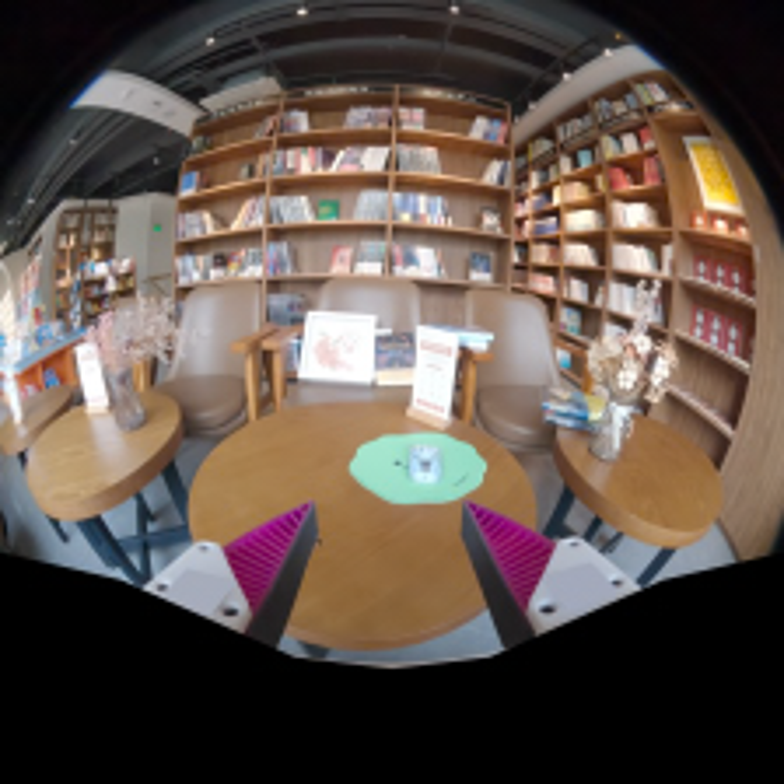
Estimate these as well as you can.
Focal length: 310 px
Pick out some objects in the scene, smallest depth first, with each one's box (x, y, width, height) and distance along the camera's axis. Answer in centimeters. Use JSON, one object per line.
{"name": "round wooden side table", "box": [189, 402, 347, 249], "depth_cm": 33.2}
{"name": "glass vase", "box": [588, 399, 52, 63], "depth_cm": 53.4}
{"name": "green placemat", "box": [350, 430, 136, 74], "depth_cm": 55.6}
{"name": "white sign card", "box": [406, 326, 52, 101], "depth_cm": 67.4}
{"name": "framed picture", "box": [298, 312, 80, 73], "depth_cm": 121.4}
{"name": "brown leather chair", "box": [158, 284, 115, 154], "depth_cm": 123.3}
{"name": "brown leather chair", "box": [466, 290, 94, 162], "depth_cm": 127.7}
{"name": "brown leather chair", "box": [287, 276, 133, 130], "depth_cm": 129.1}
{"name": "book", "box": [315, 200, 25, 20], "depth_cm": 197.1}
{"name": "book", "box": [469, 252, 25, 32], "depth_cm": 212.2}
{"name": "book", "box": [329, 245, 25, 28], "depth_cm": 217.5}

